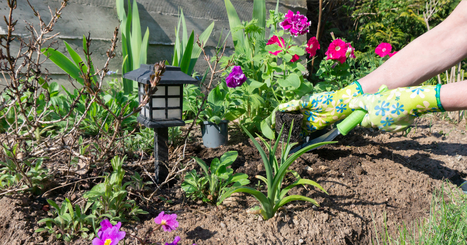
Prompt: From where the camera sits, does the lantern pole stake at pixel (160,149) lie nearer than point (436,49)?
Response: yes

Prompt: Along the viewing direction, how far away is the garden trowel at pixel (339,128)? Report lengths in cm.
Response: It's about 72.4 centimeters away.

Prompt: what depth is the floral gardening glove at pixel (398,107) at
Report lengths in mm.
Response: Depth: 669 millimeters.

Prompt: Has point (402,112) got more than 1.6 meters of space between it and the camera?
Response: no

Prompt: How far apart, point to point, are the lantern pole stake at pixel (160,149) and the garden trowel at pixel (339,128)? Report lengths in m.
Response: Somewhere around 0.384 meters.

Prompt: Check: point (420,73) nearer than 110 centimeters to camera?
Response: yes

